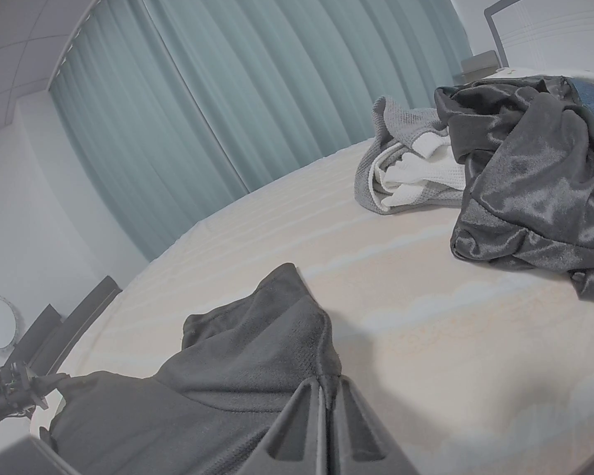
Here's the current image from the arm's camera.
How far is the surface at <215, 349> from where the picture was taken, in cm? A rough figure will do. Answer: Depth: 15 cm.
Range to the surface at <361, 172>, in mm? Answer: Depth: 265 mm.
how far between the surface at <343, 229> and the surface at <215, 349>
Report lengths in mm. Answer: approx 183 mm
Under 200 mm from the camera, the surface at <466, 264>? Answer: yes
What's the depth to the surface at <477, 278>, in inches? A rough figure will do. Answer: About 4 in from the camera.
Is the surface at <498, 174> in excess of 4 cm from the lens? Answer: yes
